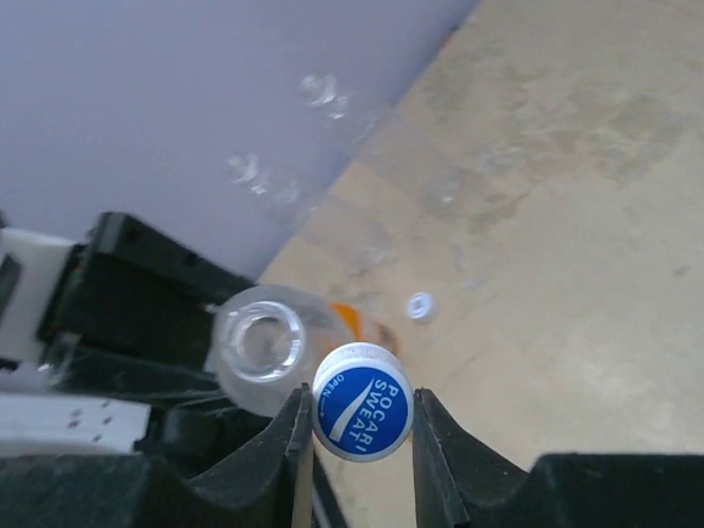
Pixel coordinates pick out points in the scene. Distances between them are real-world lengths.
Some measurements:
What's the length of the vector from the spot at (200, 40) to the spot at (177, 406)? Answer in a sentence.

A straight line from the spot at (200, 40) to the spot at (177, 406) would be 51.1 cm long.

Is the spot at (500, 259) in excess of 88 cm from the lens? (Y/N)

N

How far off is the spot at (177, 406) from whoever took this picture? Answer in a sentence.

From where the picture was taken, the spot at (177, 406) is about 28.4 cm away.

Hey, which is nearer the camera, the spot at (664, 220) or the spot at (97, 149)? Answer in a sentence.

Between the spot at (97, 149) and the spot at (664, 220), the nearer to the camera turns out to be the spot at (664, 220).

